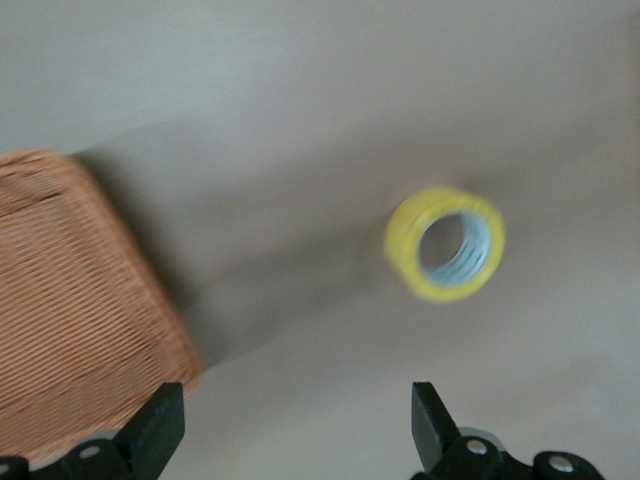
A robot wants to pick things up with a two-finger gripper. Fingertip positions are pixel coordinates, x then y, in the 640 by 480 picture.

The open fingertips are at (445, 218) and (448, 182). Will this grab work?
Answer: Yes

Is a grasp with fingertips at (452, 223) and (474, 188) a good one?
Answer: Yes

